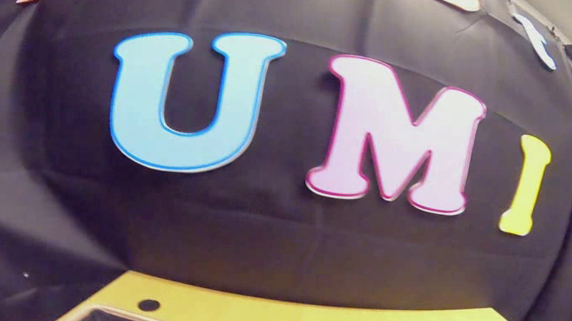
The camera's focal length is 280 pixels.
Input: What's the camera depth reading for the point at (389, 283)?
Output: 20.8 inches.
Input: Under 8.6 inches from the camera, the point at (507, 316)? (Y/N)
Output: N.
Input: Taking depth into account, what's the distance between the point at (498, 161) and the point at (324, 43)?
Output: 18.7 inches.
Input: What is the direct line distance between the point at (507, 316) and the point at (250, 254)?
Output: 34.4 inches.
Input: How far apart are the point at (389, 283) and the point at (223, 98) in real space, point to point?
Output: 22.4 inches.
